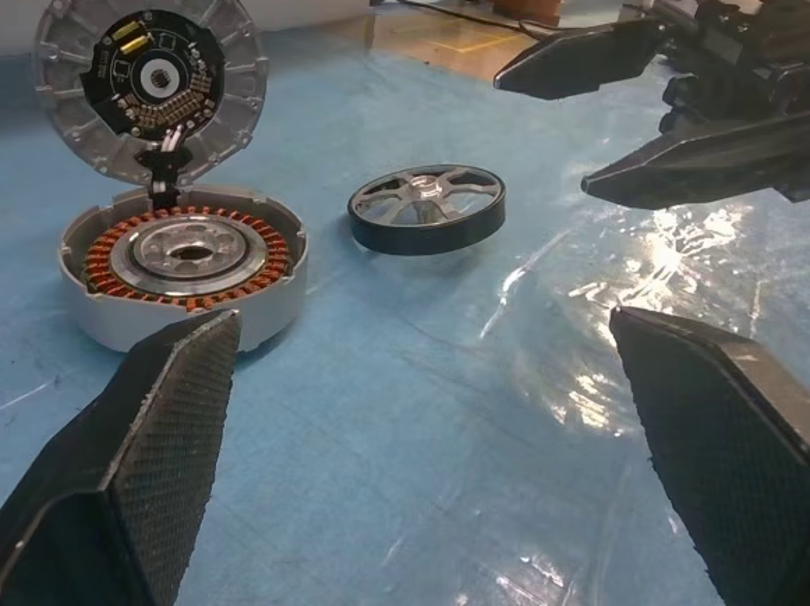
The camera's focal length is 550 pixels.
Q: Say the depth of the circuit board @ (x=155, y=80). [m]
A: 0.224 m
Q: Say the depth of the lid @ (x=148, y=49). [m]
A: 0.217 m
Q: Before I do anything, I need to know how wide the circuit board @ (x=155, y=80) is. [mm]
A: 51 mm
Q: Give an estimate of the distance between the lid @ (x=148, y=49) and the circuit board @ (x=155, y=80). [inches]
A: 0.5 in
